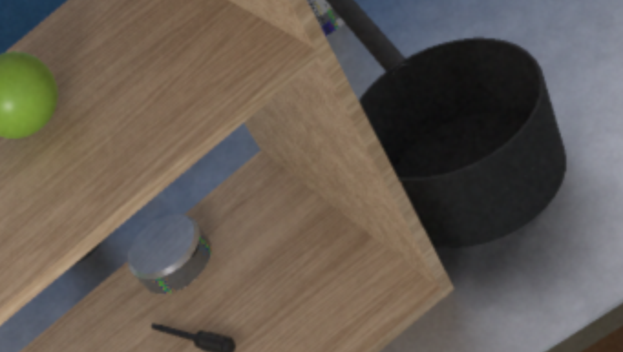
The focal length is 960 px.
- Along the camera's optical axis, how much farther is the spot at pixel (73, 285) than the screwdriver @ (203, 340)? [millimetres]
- 173 mm
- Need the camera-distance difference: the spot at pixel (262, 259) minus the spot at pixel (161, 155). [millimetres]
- 302 mm
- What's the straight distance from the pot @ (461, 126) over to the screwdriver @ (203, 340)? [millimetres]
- 327 mm
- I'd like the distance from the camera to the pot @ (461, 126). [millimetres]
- 985 mm
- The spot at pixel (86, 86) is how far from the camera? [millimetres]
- 760 mm
